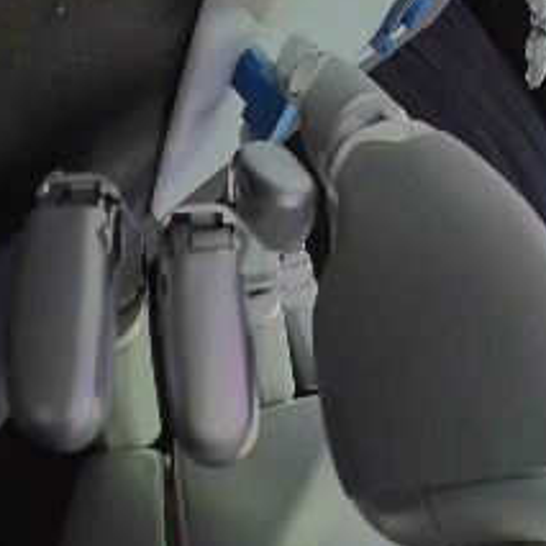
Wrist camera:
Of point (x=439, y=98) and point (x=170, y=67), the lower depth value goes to point (x=170, y=67).
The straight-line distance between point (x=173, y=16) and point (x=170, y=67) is eighteen millimetres.
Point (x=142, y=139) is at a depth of one hundred eighteen millimetres.
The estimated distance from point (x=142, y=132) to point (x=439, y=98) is one thousand four hundred thirty-eight millimetres.
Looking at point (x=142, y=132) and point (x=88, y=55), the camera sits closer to point (x=88, y=55).
